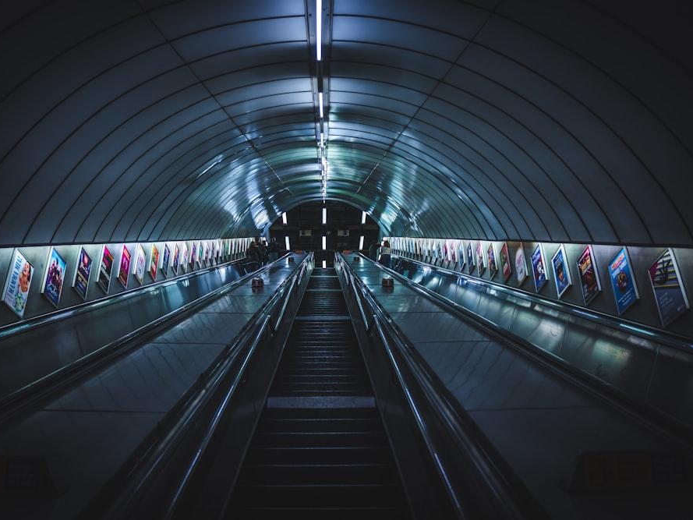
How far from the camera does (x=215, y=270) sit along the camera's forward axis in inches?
814

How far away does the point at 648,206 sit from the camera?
7.97 m

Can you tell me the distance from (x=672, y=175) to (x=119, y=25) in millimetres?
9086

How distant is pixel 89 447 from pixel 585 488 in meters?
3.08

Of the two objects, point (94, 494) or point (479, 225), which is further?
point (479, 225)

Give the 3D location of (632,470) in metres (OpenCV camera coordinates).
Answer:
(1.51, 1.11, 2.22)

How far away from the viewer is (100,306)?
328 inches

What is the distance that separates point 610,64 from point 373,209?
3868 cm

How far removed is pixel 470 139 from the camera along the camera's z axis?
12053 millimetres

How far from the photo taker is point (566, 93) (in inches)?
297

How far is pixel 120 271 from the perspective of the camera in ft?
47.8

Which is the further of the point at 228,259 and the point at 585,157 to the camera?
the point at 228,259

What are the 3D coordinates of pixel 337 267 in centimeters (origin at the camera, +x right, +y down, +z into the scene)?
(-60, 47, 2467)

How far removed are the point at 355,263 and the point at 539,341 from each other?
16.8m

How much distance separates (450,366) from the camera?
4.78 metres

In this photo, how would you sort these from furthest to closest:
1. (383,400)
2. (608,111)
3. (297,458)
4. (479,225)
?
(479,225)
(608,111)
(383,400)
(297,458)

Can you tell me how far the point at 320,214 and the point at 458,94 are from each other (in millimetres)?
47320

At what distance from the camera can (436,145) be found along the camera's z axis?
1416 centimetres

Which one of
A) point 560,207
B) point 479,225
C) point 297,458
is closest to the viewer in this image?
point 297,458

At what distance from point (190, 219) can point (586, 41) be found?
1830 cm

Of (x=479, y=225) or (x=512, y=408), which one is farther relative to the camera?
(x=479, y=225)

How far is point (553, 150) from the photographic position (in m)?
9.46

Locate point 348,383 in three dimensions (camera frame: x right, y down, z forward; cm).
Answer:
(3, 200, 659)
